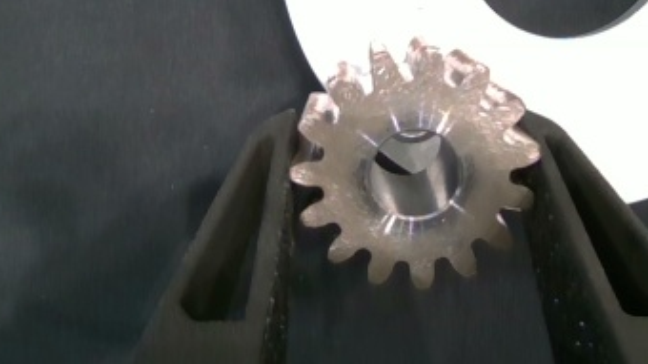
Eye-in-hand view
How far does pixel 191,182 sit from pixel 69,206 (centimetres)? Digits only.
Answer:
3.6
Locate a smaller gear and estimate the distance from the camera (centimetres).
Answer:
412,172, 10.5 cm
